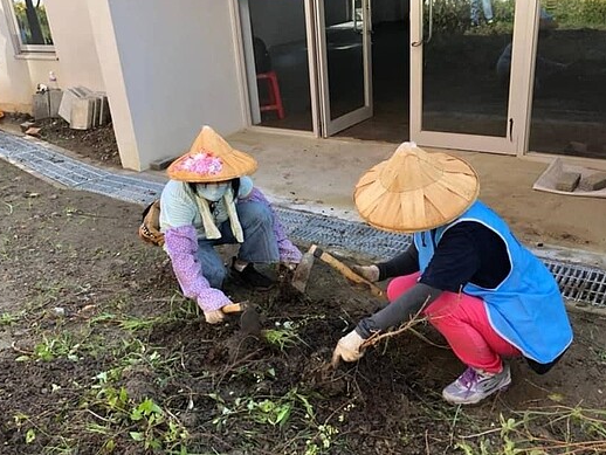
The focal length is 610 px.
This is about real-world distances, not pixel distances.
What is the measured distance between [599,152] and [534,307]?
8.72 ft

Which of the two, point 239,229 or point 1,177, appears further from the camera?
point 1,177

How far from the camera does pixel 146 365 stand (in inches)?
92.5

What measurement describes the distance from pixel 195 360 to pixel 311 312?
1.77 feet

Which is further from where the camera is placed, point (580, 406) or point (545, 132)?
point (545, 132)

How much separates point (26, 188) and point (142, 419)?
3.09 m

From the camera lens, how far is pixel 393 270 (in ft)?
7.59

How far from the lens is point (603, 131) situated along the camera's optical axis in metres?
4.10

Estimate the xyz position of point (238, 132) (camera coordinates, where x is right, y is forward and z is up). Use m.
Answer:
(-0.59, 5.59, 0.86)

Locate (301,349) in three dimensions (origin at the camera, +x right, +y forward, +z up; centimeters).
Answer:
(-1, 232, -46)

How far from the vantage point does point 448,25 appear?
4.32m

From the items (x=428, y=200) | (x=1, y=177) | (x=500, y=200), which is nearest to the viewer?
(x=428, y=200)

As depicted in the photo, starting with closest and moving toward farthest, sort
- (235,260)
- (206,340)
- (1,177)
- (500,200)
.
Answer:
1. (206,340)
2. (235,260)
3. (500,200)
4. (1,177)

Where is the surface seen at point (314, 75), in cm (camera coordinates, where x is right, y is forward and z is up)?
(9, 508, 126)

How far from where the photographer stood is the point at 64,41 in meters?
6.23

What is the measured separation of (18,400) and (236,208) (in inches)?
45.7

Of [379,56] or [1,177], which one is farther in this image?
[379,56]

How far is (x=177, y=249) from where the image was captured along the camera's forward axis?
250 centimetres

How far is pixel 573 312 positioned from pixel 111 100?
3577mm

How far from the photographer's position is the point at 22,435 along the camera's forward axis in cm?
205

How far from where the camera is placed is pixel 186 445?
1.94m

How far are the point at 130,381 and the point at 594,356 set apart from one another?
175 centimetres

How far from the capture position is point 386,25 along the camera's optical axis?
34.8 feet
